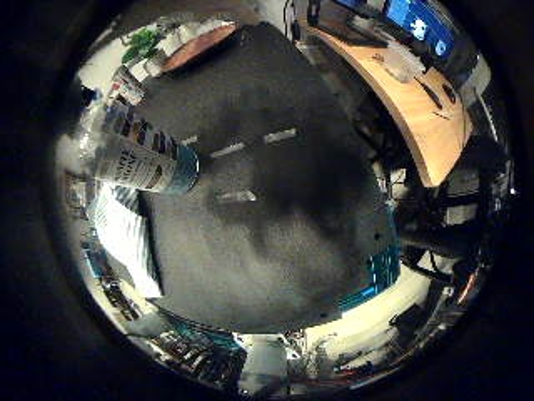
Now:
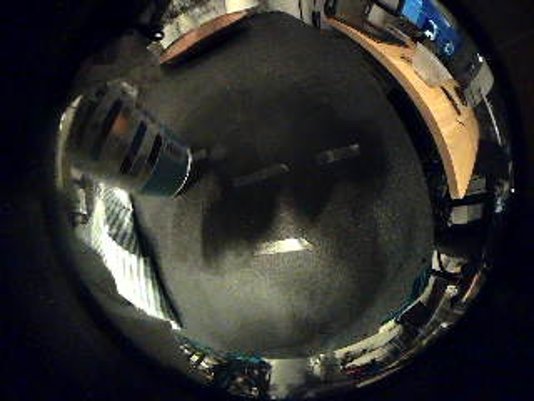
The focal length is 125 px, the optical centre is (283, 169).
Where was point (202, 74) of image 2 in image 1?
[198, 83]
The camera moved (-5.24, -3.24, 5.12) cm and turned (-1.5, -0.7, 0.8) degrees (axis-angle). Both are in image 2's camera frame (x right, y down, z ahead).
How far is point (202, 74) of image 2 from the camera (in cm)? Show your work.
Match in image 1: (198, 83)
Lens distortion: too large to triangulate
Estimated depth ≈ 14.7 cm
